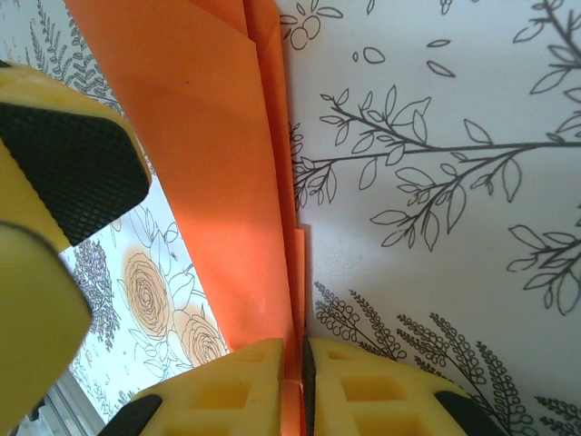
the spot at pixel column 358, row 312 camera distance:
83 mm
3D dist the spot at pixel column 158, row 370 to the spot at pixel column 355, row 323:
112 mm
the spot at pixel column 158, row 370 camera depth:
156 mm
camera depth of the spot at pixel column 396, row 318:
77 mm
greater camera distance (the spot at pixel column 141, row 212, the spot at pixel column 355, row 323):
the spot at pixel column 141, row 212
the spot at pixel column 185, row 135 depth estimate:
93 mm
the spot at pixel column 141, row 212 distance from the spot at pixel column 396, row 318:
111 mm
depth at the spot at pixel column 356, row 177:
78 mm
